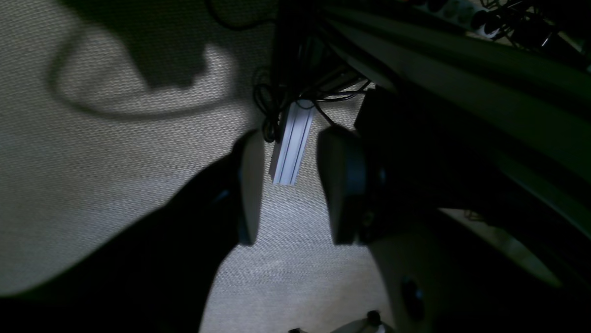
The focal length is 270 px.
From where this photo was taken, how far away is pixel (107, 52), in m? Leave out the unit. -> 0.484
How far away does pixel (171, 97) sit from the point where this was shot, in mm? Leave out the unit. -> 541
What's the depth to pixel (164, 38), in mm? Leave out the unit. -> 487
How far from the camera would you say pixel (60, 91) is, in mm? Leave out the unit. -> 506
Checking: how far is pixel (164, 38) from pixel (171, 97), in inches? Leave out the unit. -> 4.2
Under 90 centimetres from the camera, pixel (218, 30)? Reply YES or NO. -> YES
